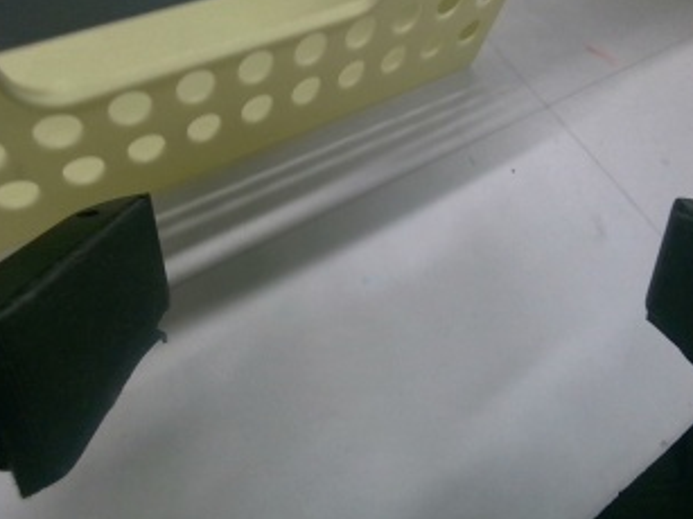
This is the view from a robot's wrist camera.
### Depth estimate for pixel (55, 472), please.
It's 65 mm away.

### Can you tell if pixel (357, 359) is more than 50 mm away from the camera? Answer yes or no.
Yes

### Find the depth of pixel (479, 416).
I'd say 130 mm.

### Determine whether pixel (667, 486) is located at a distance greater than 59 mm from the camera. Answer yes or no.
Yes

